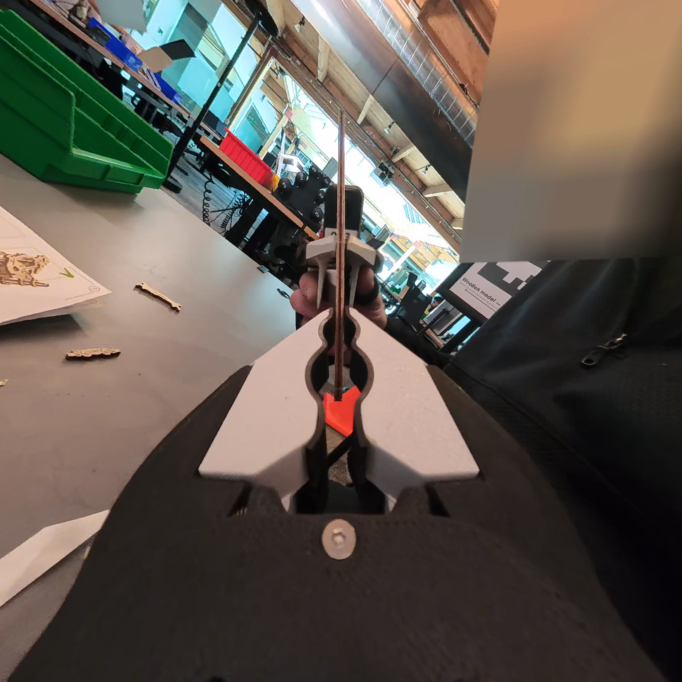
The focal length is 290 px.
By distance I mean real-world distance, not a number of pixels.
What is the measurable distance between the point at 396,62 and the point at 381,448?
4726 mm

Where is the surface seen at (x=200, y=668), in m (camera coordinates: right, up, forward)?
(-0.018, -0.042, 0.037)

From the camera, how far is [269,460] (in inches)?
2.60

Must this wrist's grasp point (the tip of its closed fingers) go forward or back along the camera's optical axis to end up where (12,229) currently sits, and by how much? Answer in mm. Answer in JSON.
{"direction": "forward", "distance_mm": 59}

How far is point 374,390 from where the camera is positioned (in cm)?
8.5

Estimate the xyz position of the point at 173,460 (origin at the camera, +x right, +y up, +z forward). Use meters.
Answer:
(-0.039, -0.028, 0.066)

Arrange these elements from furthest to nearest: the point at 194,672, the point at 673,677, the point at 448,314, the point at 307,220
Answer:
the point at 448,314, the point at 307,220, the point at 673,677, the point at 194,672

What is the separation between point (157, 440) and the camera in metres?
0.187

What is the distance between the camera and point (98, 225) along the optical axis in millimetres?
333

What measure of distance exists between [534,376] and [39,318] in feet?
1.154

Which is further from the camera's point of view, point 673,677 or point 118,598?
point 673,677

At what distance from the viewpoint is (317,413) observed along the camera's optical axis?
0.078 metres

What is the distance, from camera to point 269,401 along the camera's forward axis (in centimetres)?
8.1

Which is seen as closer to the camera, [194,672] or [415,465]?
[194,672]

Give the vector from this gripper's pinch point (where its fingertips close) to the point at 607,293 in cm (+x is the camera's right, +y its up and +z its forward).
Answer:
(19.7, 1.9, 6.0)

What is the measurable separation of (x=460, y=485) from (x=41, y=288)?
270mm

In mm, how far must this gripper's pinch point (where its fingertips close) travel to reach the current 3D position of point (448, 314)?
1955

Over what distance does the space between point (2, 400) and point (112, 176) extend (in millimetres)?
367

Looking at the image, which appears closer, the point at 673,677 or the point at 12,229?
the point at 673,677

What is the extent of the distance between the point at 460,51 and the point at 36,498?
4810mm

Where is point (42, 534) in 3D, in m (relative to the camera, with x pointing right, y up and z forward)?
(-0.125, -0.081, 0.120)

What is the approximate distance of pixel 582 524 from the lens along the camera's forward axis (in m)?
0.147

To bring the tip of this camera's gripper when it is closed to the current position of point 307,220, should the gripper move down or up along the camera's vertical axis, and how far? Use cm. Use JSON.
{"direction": "up", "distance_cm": 69.1}

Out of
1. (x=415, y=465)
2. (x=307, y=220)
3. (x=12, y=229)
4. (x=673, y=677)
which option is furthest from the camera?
(x=307, y=220)

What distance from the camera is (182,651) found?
0.038 metres

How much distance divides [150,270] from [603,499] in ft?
1.431

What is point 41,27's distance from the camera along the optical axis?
1605mm
